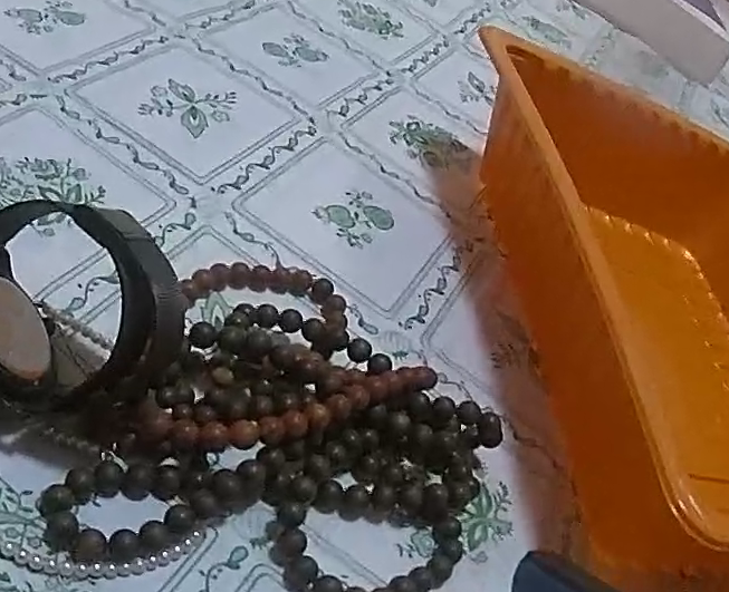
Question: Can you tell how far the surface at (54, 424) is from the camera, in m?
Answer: 0.206

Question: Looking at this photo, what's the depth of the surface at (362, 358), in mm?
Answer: 265

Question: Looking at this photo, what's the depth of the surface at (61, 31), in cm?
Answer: 34.5

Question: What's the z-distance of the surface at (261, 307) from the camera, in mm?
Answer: 263

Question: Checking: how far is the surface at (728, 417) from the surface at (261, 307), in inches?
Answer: 9.4

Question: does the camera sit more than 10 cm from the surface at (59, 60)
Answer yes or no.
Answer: yes

